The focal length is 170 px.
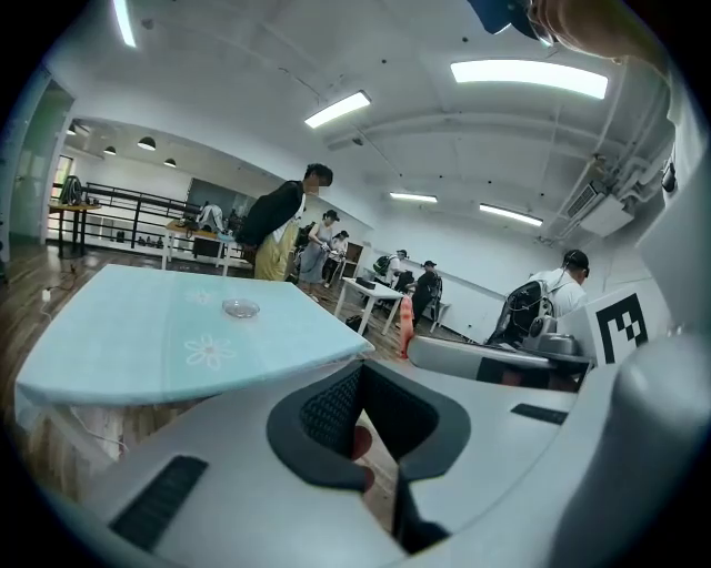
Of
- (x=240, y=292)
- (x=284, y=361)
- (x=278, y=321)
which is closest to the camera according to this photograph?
(x=284, y=361)

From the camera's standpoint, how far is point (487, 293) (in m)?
3.520

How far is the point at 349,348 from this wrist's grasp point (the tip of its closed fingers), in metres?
0.630

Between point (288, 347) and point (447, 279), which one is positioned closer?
point (288, 347)

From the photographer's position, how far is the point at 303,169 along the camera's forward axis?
3.176m

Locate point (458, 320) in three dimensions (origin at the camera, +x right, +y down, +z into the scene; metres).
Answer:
(2.546, 0.977, 3.868)

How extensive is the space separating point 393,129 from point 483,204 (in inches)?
82.52

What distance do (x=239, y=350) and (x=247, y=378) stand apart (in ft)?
0.394

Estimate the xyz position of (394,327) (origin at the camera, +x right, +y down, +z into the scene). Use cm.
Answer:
(68.5, 86.0, 303.8)

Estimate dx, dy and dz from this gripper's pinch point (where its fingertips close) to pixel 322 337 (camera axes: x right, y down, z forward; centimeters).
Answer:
(-16.1, 18.9, 58.8)

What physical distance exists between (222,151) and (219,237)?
1.669 metres

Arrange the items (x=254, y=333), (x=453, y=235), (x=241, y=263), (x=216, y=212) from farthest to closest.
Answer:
(x=453, y=235) > (x=241, y=263) > (x=216, y=212) > (x=254, y=333)

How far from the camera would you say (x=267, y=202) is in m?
1.051

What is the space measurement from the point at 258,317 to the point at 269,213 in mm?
791

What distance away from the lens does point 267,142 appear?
7.868 feet

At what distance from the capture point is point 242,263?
3.014m

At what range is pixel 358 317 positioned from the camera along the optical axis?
2484mm

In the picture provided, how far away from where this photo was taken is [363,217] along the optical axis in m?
5.046

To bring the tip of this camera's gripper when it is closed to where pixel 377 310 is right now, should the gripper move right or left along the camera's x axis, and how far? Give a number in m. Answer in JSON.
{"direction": "right", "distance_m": 0.407}

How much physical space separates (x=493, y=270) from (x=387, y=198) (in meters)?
3.910

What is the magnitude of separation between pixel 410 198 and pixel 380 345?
3246 millimetres

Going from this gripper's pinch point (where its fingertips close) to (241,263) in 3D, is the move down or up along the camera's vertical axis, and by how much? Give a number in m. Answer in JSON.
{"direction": "up", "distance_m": 0.426}

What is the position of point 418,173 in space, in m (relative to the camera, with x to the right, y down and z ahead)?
(1.370, -2.480, 3.339)

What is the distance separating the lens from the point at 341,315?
273.8 centimetres

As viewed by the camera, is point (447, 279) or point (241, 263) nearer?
point (241, 263)

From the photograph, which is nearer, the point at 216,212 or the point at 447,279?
the point at 216,212

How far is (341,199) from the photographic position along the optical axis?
4.223m
